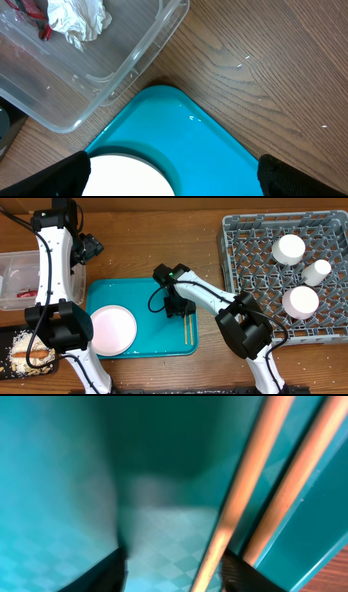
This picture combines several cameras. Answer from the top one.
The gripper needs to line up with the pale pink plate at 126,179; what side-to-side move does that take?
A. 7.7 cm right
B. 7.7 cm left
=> B
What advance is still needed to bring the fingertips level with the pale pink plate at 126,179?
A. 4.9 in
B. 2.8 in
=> A
